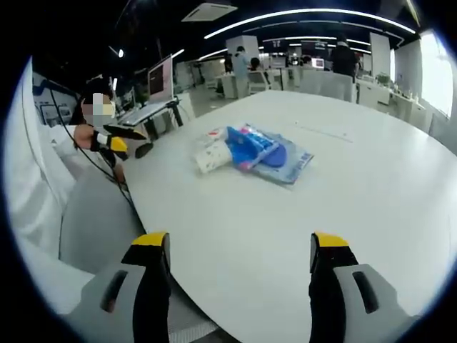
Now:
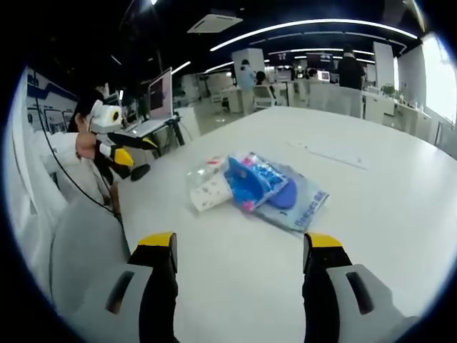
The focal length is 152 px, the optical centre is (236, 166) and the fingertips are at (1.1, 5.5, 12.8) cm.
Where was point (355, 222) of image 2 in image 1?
[339, 180]
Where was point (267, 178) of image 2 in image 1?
[261, 142]
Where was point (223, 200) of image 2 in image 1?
[224, 162]
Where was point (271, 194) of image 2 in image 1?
[264, 154]
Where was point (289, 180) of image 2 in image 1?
[280, 145]
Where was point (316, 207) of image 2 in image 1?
[303, 165]
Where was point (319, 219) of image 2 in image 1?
[306, 175]
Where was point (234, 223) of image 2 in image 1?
[233, 180]
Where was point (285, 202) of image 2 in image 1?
[276, 162]
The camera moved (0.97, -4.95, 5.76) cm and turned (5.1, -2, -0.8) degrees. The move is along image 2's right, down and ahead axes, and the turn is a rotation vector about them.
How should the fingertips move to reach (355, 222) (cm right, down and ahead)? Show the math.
Match in image 1: (339, 180)
Lens distortion: too large to triangulate
Estimated depth: about 21.3 cm
Right of the camera: about 23.5 cm
Down from the camera: about 11.0 cm
Offset = (right, down, depth) - fingertips = (23.5, 11.0, 21.3) - (1.1, 5.5, 12.8) = (22.4, 5.5, 8.5) cm
Between the fingers? no
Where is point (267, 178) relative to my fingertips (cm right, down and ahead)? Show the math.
Match in image 1: (261, 142)
Lens distortion: small
With the camera's turn undone = (261, 142) rotated by (-5.1, 2, 0.8) degrees = (266, 156)
Parallax in y = 156 - 178 = -22 px
Pixels from centre = 156 - 166 = -10 px
Depth = (focal length * move down - pixels from centre * move ahead) / parallax = (152 * (-4.95) - (-10) * 5.76) / (-22) = (-752.4 - (-57.6)) / (-22) = -694.8 / (-22) = 31.6 cm
Right of the camera = (x - centre x) * depth / focal length = (267 - 236) * 31.6 / 152 = 6.4 cm
Down from the camera = (y - centre y) * depth / focal length = (178 - 166) * 31.6 / 152 = 2.5 cm
Offset = (right, down, depth) - fingertips = (6.4, 2.5, 31.6) - (1.1, 5.5, 12.8) = (5.3, -3.0, 18.8) cm
Between the fingers? no
